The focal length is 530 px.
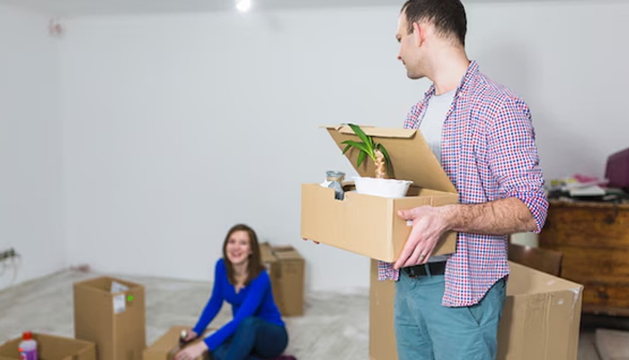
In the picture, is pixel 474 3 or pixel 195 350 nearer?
pixel 195 350

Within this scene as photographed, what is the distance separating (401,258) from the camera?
3.71 feet

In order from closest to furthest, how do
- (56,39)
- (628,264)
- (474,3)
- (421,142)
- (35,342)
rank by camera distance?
(421,142) → (35,342) → (628,264) → (474,3) → (56,39)

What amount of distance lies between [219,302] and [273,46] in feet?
6.30

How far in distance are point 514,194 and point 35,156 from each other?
3.67m

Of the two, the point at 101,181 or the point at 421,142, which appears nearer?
the point at 421,142

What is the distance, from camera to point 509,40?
11.0 feet

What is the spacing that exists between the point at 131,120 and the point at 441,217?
11.0 ft

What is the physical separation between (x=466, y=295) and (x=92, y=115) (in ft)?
11.8

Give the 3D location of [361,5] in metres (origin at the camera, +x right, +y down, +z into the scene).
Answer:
(0.31, -1.15, 3.50)

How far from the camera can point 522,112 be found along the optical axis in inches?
46.0

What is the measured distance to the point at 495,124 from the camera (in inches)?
45.5

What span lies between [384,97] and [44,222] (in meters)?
2.67

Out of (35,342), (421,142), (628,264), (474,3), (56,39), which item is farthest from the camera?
(56,39)

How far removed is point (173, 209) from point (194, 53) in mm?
1155

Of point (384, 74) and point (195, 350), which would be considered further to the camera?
point (384, 74)

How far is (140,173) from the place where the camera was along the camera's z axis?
4004mm

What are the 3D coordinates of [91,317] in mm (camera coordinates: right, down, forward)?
(-993, 609, 2354)

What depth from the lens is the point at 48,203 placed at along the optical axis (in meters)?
4.01

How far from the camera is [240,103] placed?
12.4 ft

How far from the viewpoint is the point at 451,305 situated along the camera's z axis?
121 centimetres

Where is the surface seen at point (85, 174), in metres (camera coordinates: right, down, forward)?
(-1.78, -0.05, 4.12)

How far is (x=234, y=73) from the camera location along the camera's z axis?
376 centimetres
